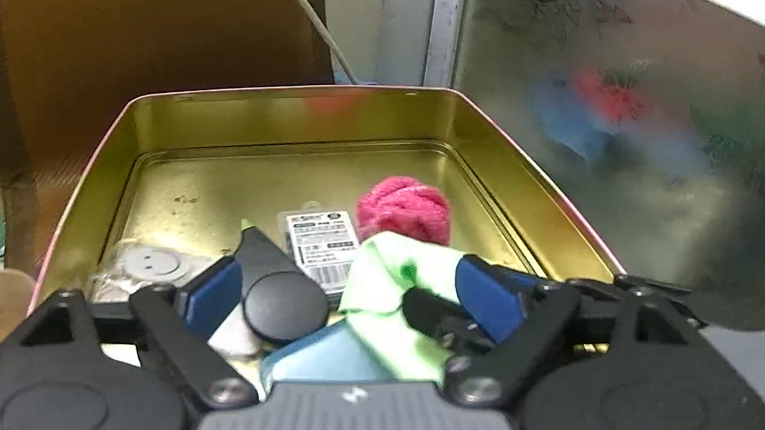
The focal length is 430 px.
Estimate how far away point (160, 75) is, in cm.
36.6
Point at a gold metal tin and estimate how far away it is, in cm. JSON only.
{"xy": [286, 113], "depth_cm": 38.1}
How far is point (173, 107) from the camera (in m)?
0.350
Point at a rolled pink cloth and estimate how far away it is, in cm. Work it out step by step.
Position in the image: (404, 208)
Edge pixels: (356, 206), (451, 213)
Size in the image = sqrt((451 - 356)**2 + (213 - 206)**2) = 95 px
True size ~ 6.4 cm
Distance = focal length * true size / size in the image = 430 * 6.4 / 95 = 29.0 cm
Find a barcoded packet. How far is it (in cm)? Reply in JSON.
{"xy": [323, 248], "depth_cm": 28.3}
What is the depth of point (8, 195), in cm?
30.5
